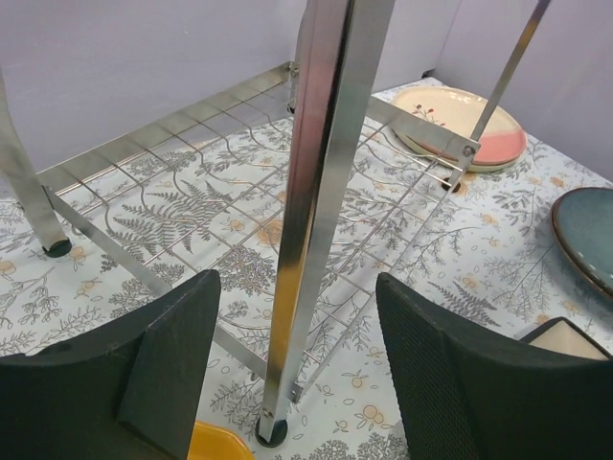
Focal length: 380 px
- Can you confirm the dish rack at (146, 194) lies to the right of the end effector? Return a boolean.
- false
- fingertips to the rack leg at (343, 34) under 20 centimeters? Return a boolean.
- true
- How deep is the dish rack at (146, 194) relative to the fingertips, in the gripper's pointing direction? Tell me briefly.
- 21.9 centimeters ahead.
